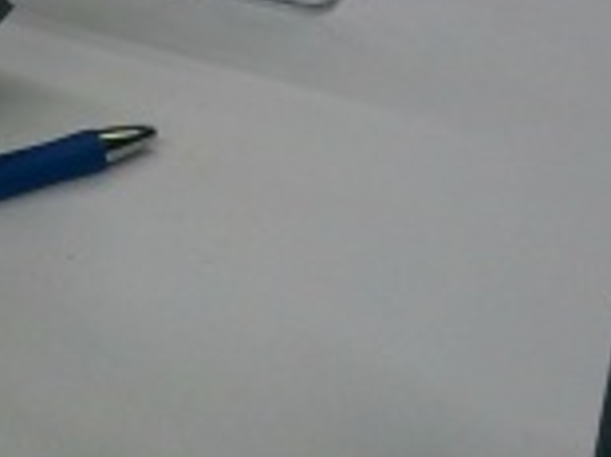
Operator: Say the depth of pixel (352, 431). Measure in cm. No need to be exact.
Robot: approximately 19cm
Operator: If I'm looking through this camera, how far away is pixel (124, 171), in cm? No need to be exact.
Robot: approximately 24cm
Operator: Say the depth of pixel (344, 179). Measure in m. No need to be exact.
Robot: approximately 0.24m
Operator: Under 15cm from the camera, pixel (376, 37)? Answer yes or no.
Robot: no
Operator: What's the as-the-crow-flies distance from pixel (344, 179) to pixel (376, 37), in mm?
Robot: approximately 63mm
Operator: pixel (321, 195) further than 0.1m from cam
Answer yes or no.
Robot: yes
